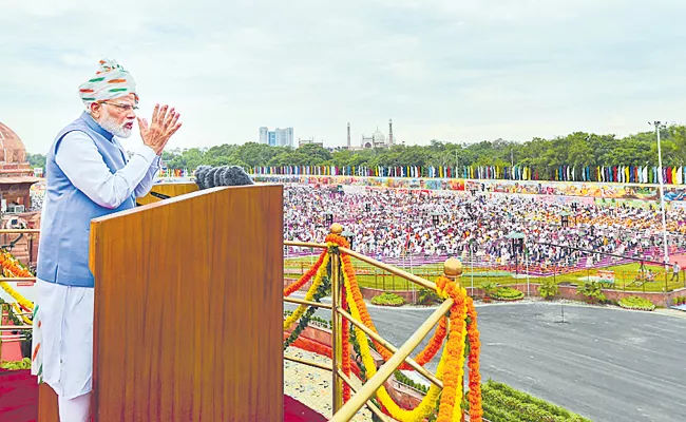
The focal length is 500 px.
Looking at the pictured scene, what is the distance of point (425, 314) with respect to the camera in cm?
1317

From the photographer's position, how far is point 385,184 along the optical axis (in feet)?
148

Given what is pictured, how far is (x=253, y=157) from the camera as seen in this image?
69.6 metres

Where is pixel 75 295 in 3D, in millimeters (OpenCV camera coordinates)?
(-843, 268, 1576)

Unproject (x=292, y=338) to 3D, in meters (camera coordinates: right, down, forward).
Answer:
(-0.32, 0.81, 3.17)

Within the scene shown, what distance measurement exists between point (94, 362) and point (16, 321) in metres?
3.23

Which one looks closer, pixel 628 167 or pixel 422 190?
pixel 628 167

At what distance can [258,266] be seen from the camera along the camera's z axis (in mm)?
1894

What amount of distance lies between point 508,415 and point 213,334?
15.6 feet

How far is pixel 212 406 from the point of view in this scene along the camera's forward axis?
1.70 m

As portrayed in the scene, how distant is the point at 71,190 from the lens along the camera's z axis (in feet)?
5.32

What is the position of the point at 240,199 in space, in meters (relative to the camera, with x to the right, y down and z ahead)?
(-0.37, -0.04, 1.81)

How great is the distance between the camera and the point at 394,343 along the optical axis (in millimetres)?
10547

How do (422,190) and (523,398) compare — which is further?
(422,190)

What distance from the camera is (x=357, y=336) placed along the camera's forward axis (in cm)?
265

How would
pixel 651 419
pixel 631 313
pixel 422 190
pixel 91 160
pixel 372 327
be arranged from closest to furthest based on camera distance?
pixel 91 160
pixel 372 327
pixel 651 419
pixel 631 313
pixel 422 190

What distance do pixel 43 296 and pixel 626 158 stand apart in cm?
4223

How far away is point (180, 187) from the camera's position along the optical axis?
7.69 feet

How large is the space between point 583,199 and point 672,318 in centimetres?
2056

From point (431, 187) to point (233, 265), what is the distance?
135ft

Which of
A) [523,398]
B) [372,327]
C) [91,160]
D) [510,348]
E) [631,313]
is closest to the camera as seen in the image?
[91,160]

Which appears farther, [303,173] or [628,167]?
[303,173]

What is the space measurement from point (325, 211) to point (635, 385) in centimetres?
2405
